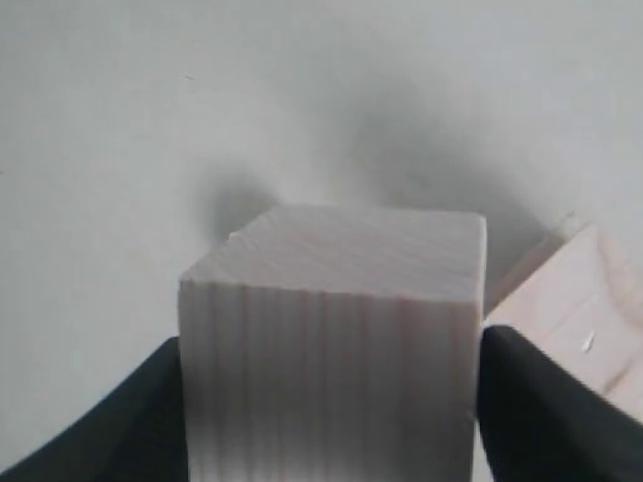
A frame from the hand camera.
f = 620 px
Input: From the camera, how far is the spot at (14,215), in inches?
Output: 18.2 inches
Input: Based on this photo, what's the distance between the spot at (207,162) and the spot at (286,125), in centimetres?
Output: 6.2 centimetres
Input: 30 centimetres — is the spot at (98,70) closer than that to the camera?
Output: nope
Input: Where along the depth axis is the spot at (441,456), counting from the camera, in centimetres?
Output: 9.8 centimetres
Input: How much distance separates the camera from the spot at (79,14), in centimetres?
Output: 47.2 centimetres
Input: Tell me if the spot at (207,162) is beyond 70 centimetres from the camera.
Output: nope
